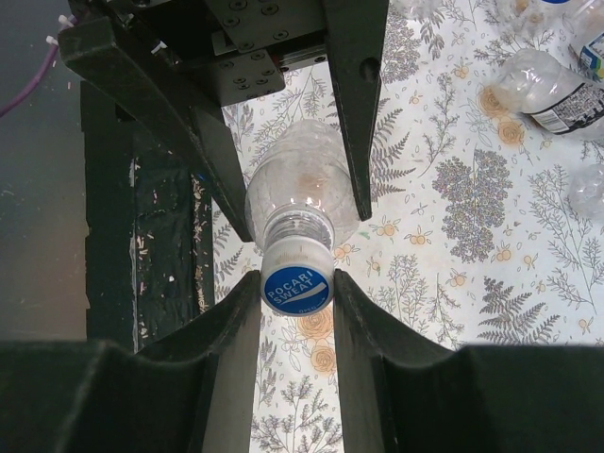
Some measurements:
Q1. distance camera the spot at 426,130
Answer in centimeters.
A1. 42.7cm

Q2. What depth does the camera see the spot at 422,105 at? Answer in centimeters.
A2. 43.1cm

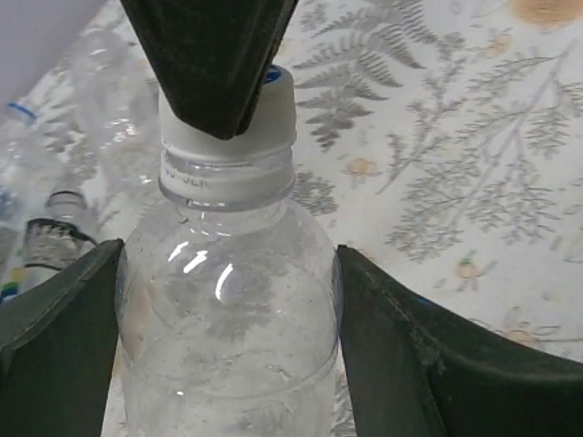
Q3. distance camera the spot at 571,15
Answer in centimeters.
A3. 31.3cm

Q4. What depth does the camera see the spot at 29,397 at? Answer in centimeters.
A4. 8.0cm

